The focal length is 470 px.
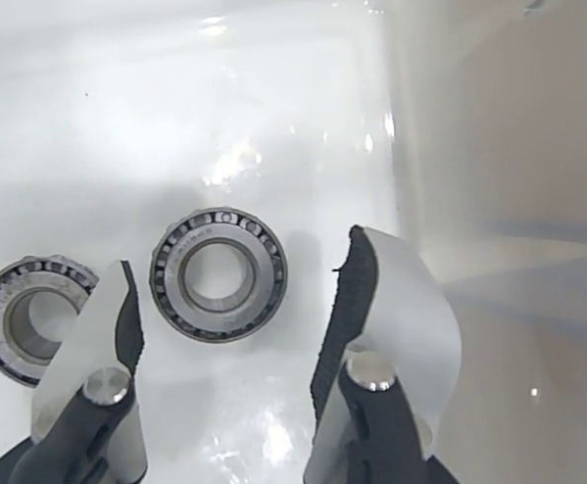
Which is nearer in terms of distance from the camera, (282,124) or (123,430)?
(123,430)

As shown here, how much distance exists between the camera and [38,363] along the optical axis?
0.120 metres

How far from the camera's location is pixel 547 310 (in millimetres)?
107

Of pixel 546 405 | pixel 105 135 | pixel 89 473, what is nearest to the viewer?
pixel 89 473

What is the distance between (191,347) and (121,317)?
48mm

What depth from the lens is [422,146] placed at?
14.5 centimetres

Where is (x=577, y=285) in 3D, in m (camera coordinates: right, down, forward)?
(0.055, 0.008, 0.097)

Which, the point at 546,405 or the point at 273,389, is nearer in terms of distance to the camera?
the point at 546,405

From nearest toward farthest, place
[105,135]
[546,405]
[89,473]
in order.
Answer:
[89,473] < [546,405] < [105,135]

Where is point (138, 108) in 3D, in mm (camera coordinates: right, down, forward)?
(-46, -39, 133)

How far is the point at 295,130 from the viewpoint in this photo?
14.3 cm

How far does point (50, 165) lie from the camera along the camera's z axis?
13.0 centimetres

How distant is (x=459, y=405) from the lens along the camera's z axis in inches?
5.93

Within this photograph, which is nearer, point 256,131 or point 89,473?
point 89,473

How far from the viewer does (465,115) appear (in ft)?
0.406

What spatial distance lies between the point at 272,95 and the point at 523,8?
0.219ft

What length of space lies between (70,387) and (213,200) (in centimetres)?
7.3

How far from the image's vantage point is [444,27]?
0.124 meters

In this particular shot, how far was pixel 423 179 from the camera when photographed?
0.486 feet

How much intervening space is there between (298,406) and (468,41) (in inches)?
4.48

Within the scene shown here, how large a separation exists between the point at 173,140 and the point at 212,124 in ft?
0.040

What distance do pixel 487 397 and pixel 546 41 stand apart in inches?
3.54

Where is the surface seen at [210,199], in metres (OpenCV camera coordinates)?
(-0.026, -0.013, 0.140)
